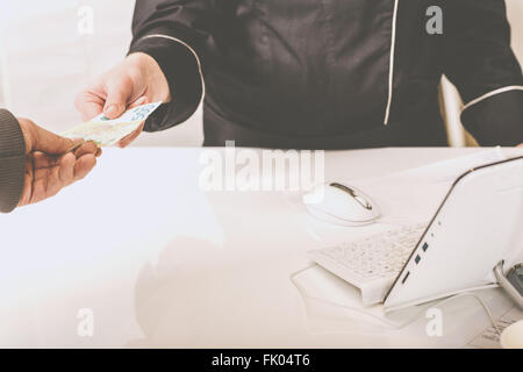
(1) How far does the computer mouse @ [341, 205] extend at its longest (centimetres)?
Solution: Looks like 9.1 centimetres.
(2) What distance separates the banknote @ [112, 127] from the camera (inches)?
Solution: About 31.7 inches.
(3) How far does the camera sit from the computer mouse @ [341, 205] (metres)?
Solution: It's 0.812 metres away.
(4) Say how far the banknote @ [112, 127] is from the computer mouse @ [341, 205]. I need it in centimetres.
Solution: I'd say 28.2 centimetres.
